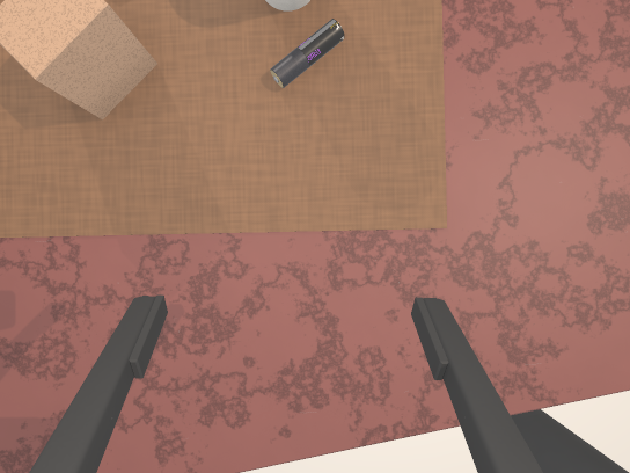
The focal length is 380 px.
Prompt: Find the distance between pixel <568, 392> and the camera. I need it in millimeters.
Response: Roughly 332 mm.

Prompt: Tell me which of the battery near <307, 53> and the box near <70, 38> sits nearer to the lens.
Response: The box.

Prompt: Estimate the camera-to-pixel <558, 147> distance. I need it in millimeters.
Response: Roughly 334 mm.

